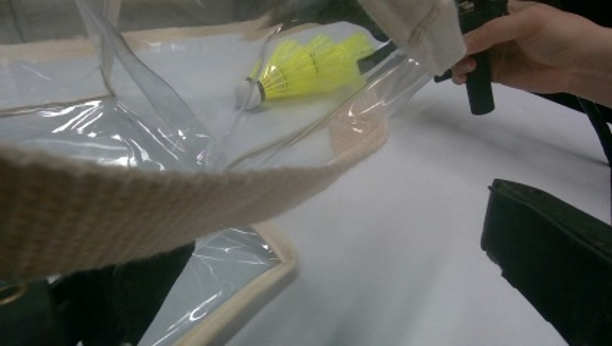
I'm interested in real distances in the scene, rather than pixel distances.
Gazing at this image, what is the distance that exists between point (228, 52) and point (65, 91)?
0.201 meters

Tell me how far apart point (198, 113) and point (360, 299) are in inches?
8.41

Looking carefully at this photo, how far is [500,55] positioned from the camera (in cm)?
30.7

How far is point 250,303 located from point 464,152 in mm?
266

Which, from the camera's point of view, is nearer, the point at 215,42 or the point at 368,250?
the point at 368,250

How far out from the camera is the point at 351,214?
0.720ft

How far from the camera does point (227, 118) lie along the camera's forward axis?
0.946 feet

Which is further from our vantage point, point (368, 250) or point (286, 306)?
point (368, 250)

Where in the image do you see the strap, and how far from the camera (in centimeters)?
[145, 206], 3.7 centimeters

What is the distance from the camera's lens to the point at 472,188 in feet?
0.885

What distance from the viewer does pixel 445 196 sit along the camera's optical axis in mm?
253

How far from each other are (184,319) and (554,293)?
138 mm

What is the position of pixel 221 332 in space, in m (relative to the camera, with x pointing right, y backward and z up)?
(-0.037, -0.137, -0.071)

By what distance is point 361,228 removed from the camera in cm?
21.0

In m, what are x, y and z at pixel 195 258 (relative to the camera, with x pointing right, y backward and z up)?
(-0.058, -0.166, -0.046)

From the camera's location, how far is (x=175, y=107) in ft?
0.950

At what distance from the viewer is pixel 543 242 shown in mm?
69

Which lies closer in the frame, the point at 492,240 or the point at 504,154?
the point at 492,240
